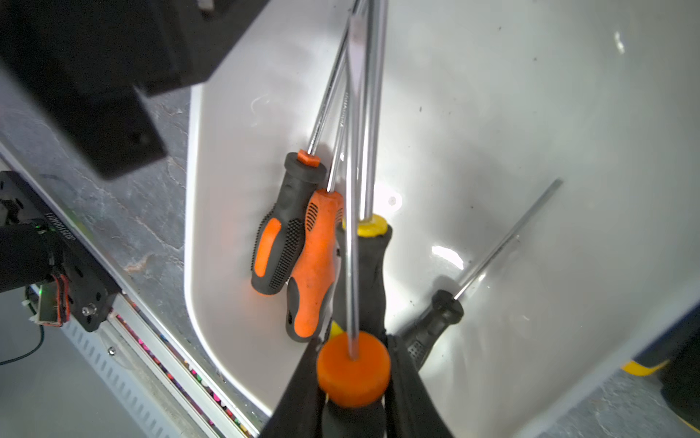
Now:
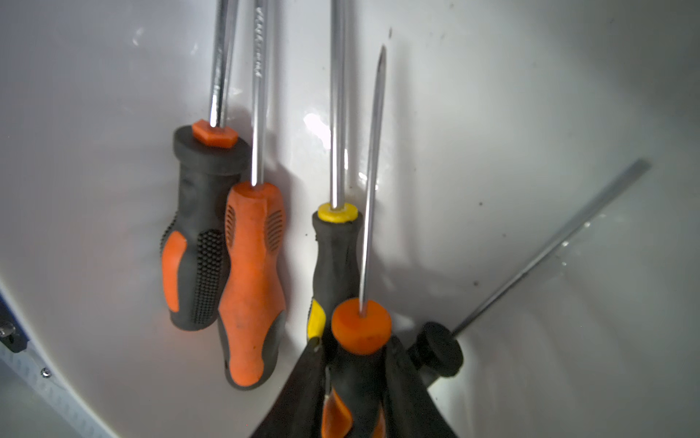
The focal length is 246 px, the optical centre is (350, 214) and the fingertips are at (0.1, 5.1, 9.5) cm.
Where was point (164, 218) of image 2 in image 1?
[264, 211]
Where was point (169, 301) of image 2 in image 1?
[259, 268]
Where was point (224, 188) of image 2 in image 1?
[309, 192]
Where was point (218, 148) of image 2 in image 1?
[310, 166]
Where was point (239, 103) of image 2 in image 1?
[325, 142]
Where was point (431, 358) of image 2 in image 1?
[442, 311]
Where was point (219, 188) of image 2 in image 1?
[307, 191]
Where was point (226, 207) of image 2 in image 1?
[308, 204]
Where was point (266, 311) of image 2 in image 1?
[326, 278]
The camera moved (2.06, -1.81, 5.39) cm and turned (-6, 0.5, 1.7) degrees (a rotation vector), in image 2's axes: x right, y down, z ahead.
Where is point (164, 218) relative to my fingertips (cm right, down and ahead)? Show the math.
Same point in image 1: (264, 211)
Lens distortion: small
Without the rotation = (264, 211) rotated by (6, -0.5, -1.7) degrees = (261, 188)
Shift in x = 261 - 164 = 97 px
Pixels from centre = 261 - 350 = -89 px
Depth = (focal length × move right - pixels from centre × move ahead) / shift = (246 × 2.06 - (-89) × 5.39) / 97 = (506.76 - (-479.71)) / 97 = 986.47 / 97 = 10.2 cm
Right of the camera = (x - centre x) × depth / focal length = (164 - 350) × 10.2 / 246 = -7.7 cm
Down from the camera = (y - centre y) × depth / focal length = (218 - 214) × 10.2 / 246 = 0.2 cm
From the fingertips = (right, down, depth) - fingertips = (-7.7, 0.2, 10.2) - (0.1, 5.1, 9.5) = (-7.8, -4.9, 0.7) cm
Between the fingers? no
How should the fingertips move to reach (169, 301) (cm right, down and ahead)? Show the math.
Same point in image 1: (259, 268)
Lens distortion: small
Without the rotation = (259, 268) rotated by (6, -0.5, -1.7) degrees = (259, 244)
Shift in x = 259 - 169 = 90 px
Pixels from centre = 259 - 350 = -91 px
Depth = (focal length × move right - pixels from centre × move ahead) / shift = (246 × 2.06 - (-91) × 5.39) / 90 = (506.76 - (-490.49)) / 90 = 997.25 / 90 = 11.1 cm
Right of the camera ≈ -8.2 cm
Down from the camera ≈ 3.7 cm
From the fingertips = (right, down, depth) - fingertips = (-8.2, 3.7, 11.1) - (0.1, 5.1, 9.5) = (-8.3, -1.4, 1.6) cm
Between the fingers? no
